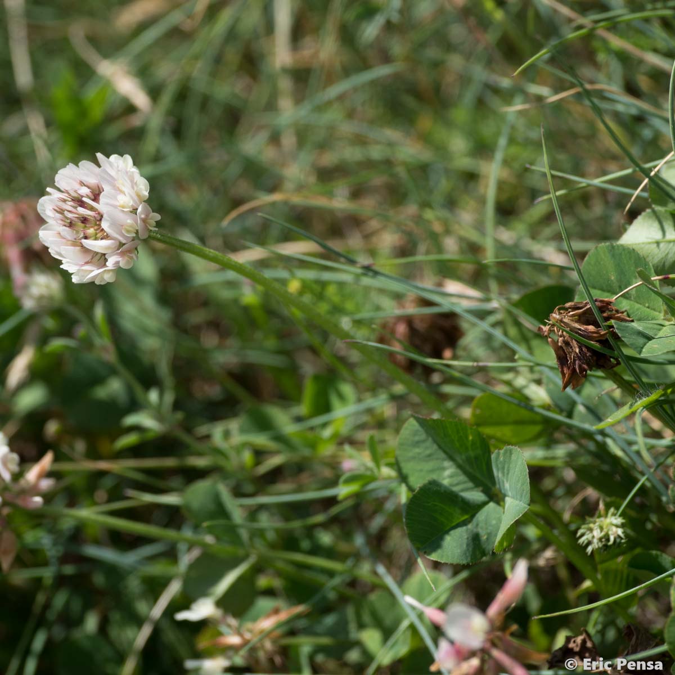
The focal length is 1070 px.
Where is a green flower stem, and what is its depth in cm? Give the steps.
Position in the image: (301, 308)
Endpoints: (155, 230), (446, 408)
Span in pixels = √((446 − 155)² + (408 − 230)²) = 341 px
True span ≈ 5.4 cm
Depth = focal length × true span / span in pixels = 1070 × 5.4 / 341 = 16.9 cm
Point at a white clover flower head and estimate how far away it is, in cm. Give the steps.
Position in the image: (97, 217)
Endpoints: (74, 280), (118, 155)
Span in pixels = √((118 − 74)² + (280 − 155)²) = 133 px
True span ≈ 2.0 cm
Depth = focal length × true span / span in pixels = 1070 × 2.0 / 133 = 16.1 cm
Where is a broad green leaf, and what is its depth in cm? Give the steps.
Position in the image: (459, 490)
Endpoints: (422, 418), (489, 554)
Span in pixels = √((489 − 422)² + (554 − 418)²) = 152 px
True span ≈ 2.4 cm
Depth = focal length × true span / span in pixels = 1070 × 2.4 / 152 = 16.9 cm
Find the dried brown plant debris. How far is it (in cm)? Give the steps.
Position in the image: (585, 329)
Endpoints: (562, 390), (597, 297)
Span in pixels = √((597 − 562)² + (390 − 297)²) = 99 px
True span ≈ 1.5 cm
Depth = focal length × true span / span in pixels = 1070 × 1.5 / 99 = 16.2 cm
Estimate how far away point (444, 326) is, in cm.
22.0
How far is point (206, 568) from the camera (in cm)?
21.6
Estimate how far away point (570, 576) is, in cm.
20.4
